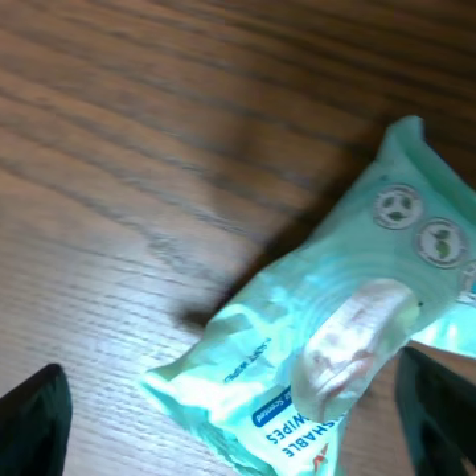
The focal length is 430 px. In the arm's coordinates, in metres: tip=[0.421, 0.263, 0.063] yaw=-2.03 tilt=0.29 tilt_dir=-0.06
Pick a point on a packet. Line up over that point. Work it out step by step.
Packet: at (419, 269)
Where the gripper would land: (235, 325)
Offset right in the image ≈ 0.048 m
Offset up in the image ≈ 0.025 m
Image right, in the arm's axes = (cos(yaw), sin(yaw)) = (cos(-2.03), sin(-2.03)) = (-0.443, -0.896)
Image up, in the arm's axes = (-sin(yaw), cos(yaw)) = (0.896, -0.443)
Move = offset right · image right + offset up · image up = 0.048 · (-0.443, -0.896) + 0.025 · (0.896, -0.443) = (0.001, -0.054) m
New position = tip + move = (0.421, 0.263) + (0.001, -0.054) = (0.422, 0.209) m
Length of the move = √(0.001² + (-0.054)²) = 0.054 m
Lined up to begin with (within 0.02 m)? 0.054 ≥ 0.02, so no
